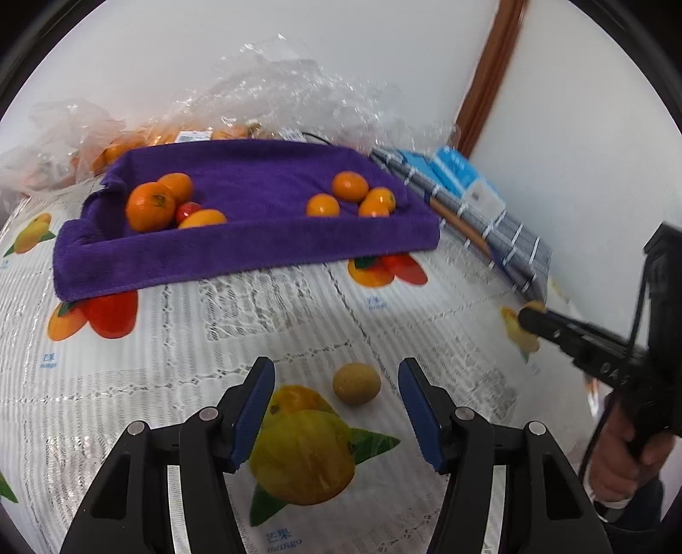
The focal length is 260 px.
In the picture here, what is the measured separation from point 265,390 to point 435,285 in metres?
0.19

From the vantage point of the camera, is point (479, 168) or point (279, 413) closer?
point (279, 413)

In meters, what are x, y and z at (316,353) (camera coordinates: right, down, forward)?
(-0.012, 0.034, 0.154)

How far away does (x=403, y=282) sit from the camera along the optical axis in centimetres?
22.7

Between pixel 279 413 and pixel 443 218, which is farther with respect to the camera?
pixel 443 218

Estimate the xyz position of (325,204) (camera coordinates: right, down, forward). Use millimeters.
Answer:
(-10, -80, 222)

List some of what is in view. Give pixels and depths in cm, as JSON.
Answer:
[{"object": "purple towel tray", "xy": [264, 247], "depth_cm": 17.5}]

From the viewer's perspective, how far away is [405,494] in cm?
10.4

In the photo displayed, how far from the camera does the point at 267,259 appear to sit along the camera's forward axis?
182 mm

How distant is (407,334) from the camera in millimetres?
185

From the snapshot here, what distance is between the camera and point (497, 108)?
467mm

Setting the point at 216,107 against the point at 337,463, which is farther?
the point at 216,107

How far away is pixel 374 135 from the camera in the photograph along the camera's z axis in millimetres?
440

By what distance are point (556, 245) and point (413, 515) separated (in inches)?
25.79

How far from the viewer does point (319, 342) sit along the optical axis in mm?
160

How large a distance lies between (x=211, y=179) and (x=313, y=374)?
248 mm

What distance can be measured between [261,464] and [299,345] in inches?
2.93

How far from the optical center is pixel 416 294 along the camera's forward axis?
0.22 metres
